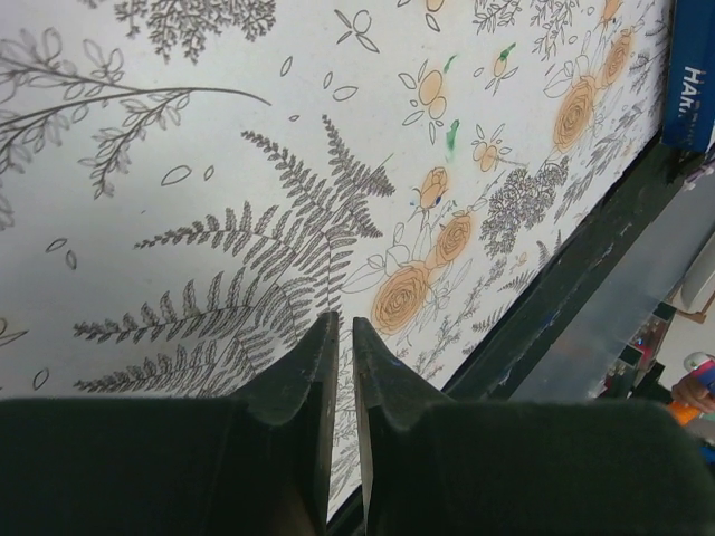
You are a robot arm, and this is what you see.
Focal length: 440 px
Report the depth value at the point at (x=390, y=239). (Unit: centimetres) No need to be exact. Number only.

19

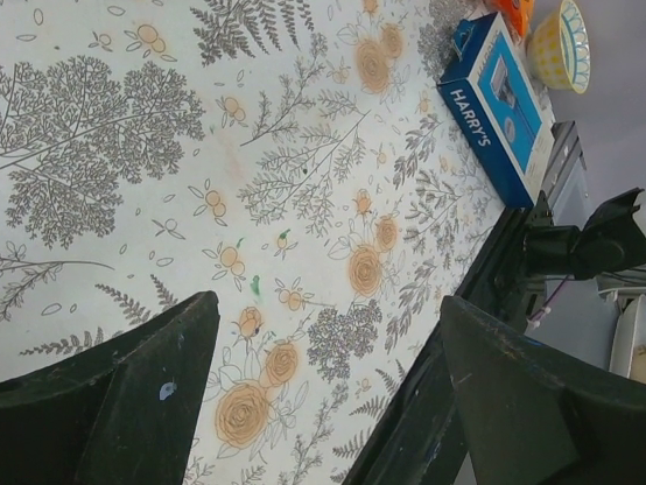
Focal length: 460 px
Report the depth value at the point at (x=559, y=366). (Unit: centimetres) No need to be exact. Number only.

9

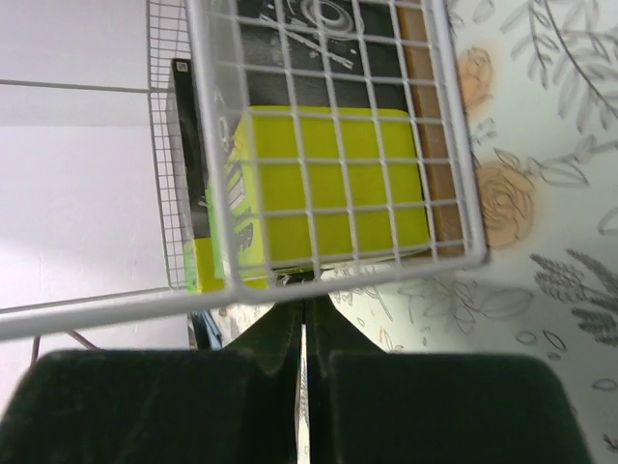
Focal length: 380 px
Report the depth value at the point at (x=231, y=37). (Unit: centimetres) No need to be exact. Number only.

10

